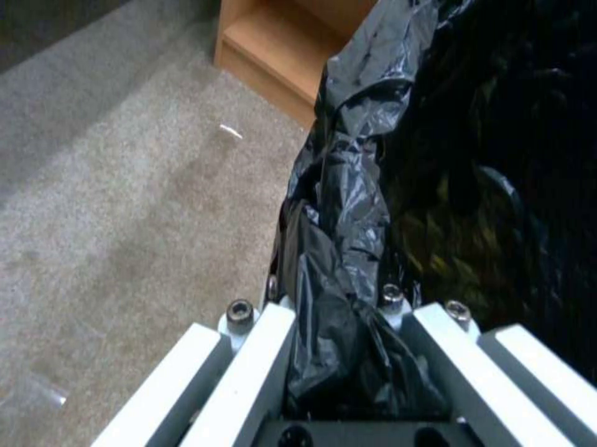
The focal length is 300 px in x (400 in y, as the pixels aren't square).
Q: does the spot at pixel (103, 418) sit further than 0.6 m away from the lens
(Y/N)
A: N
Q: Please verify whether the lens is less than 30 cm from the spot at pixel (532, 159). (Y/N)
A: Y
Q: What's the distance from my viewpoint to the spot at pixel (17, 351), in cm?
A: 33.5 cm
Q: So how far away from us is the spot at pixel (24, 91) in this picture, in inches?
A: 19.2 in
